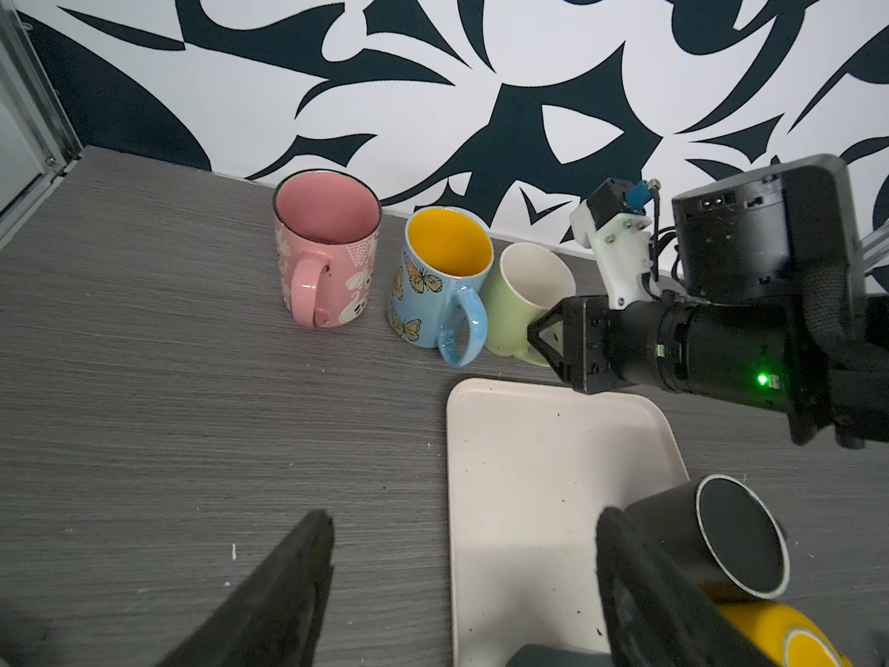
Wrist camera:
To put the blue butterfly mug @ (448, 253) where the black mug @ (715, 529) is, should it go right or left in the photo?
right
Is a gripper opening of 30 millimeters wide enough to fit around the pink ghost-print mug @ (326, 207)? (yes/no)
no
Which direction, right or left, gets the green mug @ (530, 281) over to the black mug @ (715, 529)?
right
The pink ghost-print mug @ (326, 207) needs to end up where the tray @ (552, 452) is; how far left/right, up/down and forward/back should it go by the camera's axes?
right: 220 millimeters, down: 226 millimeters and forward: 32 millimeters
